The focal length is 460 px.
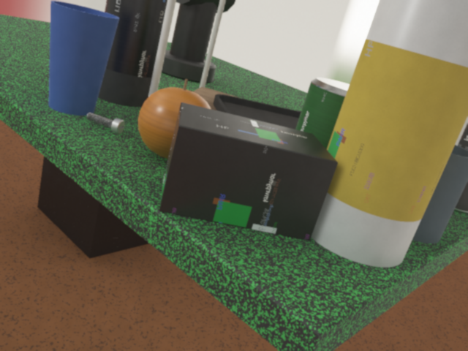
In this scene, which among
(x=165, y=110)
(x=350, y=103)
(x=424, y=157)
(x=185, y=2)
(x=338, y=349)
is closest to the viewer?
(x=424, y=157)

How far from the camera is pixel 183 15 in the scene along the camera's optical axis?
85.6cm

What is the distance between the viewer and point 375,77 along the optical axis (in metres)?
0.320

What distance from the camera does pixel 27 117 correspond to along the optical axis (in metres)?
0.465

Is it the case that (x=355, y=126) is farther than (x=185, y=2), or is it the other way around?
(x=185, y=2)

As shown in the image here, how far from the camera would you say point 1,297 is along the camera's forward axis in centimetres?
154.9

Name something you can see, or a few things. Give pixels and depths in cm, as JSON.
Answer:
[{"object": "box", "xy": [246, 173], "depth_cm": 33.5}, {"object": "cup", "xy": [78, 55], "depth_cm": 47.1}]

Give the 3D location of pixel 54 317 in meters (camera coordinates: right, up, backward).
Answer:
(-0.596, -0.472, -1.528)

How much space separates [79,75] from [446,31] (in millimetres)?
351

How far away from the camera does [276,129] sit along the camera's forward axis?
1.251 ft

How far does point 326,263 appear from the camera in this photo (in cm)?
33.4

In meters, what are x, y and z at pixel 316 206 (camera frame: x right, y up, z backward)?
(0.063, -0.024, -0.350)

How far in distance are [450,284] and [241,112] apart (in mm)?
2337

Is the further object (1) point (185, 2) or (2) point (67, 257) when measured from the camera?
(2) point (67, 257)

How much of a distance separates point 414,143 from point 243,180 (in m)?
0.122

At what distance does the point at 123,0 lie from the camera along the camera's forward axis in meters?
0.544

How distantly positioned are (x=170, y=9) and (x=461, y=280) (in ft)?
8.729

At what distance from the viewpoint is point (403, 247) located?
35.4cm
